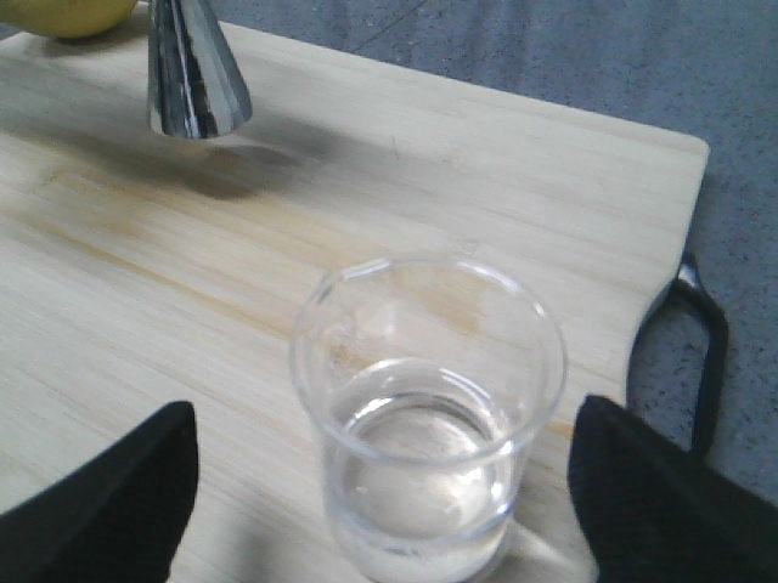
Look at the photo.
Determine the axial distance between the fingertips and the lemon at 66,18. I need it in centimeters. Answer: roughly 24.7 centimetres
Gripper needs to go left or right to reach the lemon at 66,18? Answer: left
